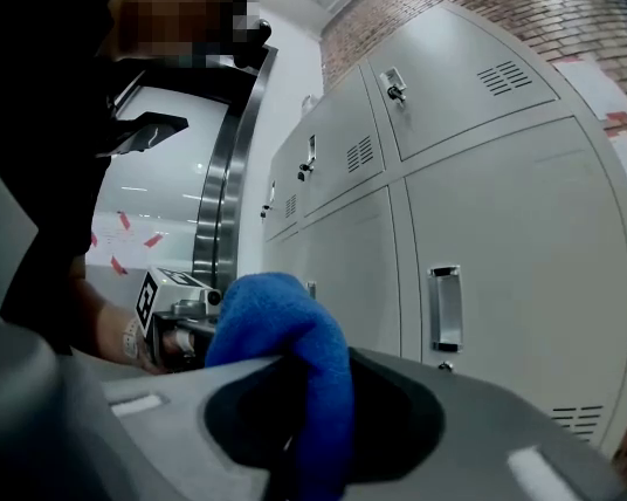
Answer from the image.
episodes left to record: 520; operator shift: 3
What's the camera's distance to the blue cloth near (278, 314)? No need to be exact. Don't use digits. Eight centimetres.
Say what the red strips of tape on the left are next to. The red strips of tape are around a sheet of paper on the glass.
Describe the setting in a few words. Indoors, beside grey metal lockers
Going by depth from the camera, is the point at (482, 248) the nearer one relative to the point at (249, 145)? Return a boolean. True
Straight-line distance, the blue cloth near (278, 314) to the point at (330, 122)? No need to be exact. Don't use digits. Fifty-four centimetres.
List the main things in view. A person in dark clothing, a blue cloth, grey metal lockers, a hand-held gripper with a black-and-white marker, a glass door and a brick wall are in view.
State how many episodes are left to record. There are 520 episodes left to record.
